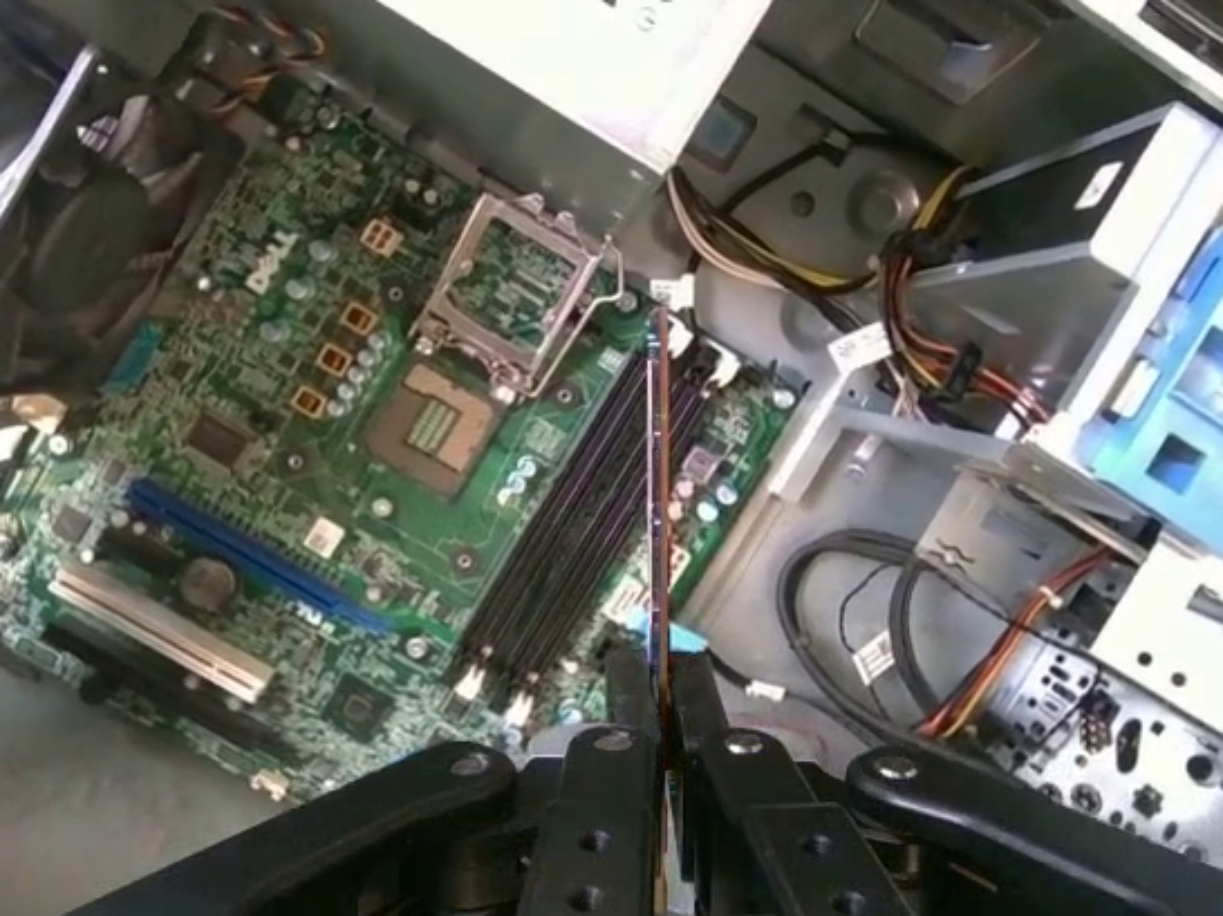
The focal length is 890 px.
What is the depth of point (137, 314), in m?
0.283
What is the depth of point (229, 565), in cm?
33.8
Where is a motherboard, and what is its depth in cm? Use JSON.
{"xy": [330, 547], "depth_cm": 34.2}
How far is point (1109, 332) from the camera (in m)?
0.202
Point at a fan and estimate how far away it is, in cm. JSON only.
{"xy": [45, 193], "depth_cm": 20.8}
